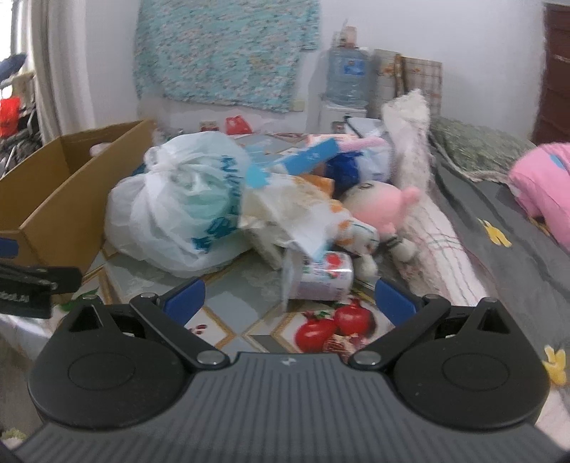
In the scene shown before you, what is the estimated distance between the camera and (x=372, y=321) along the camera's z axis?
0.253 metres

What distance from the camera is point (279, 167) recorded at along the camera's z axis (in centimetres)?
28.1

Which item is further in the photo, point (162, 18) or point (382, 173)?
point (162, 18)

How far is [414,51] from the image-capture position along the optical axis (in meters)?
1.532

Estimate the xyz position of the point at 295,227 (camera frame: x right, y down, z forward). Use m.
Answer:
(0.006, 0.012, 0.239)

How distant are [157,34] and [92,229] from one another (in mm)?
1924

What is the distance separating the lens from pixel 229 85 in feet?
5.730

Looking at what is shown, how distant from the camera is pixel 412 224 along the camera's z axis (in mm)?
316

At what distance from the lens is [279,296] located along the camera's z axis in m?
0.283

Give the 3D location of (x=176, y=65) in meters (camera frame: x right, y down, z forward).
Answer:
(-0.834, -1.100, 1.620)

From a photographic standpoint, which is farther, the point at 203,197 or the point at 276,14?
the point at 276,14

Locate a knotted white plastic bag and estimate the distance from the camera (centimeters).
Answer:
[178,213], 27.9 centimeters

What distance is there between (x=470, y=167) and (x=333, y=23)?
5.127ft

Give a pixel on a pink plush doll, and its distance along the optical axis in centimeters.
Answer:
[384,206], 29.5 centimeters

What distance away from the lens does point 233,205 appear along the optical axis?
306 millimetres

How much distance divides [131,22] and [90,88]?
69.5 centimetres

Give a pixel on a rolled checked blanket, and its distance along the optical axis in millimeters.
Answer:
[431, 242], 281 millimeters

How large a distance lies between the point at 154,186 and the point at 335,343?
0.852 ft

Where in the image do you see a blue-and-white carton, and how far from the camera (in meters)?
(302, 156), 0.289 meters

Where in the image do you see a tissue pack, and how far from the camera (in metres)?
(320,274), 0.251 metres

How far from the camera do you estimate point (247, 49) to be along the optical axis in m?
1.603

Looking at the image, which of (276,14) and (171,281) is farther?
(276,14)

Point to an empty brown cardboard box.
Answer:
(63, 185)
